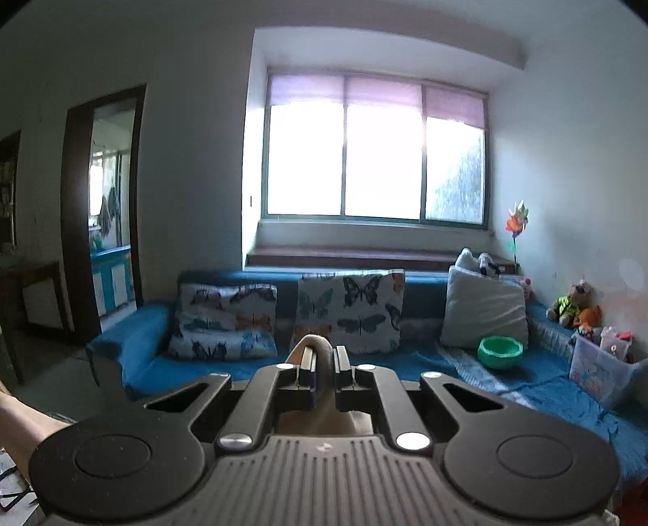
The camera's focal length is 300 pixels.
**What distance separates the grey pillow located at x=482, y=311 from the camera (cm)? Answer N/A if you can't see it.**
Maybe 161 centimeters.

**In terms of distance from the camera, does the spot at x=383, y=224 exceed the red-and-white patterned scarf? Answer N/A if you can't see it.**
N/A

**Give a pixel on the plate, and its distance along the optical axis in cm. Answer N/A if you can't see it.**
N/A

**How far off is the green bowl from whoever took this picture (cm)? Answer N/A if you can't see it.**
Depth: 138 centimeters.

**Find the distance between the blue sofa located at x=404, y=360 and the camera. Give it in cm. Answer N/A if you can't see it.**
Maybe 147 centimeters.

